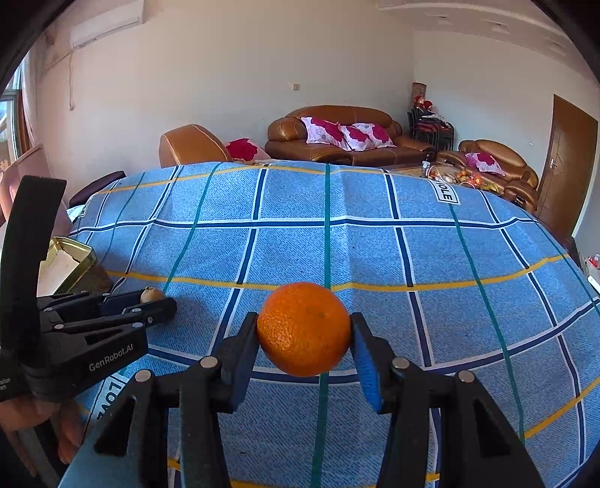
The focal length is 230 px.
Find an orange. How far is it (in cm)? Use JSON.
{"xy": [303, 327], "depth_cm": 9.4}
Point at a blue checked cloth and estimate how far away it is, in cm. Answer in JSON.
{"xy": [455, 275], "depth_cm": 18.8}
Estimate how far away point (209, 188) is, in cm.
27.0
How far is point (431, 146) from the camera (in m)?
2.610
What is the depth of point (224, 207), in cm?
25.6
